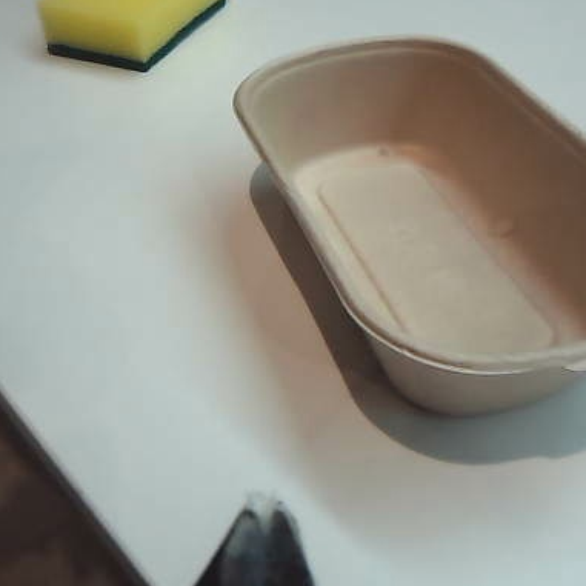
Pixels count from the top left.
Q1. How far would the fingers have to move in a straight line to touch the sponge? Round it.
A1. 14 in from the fingertips.

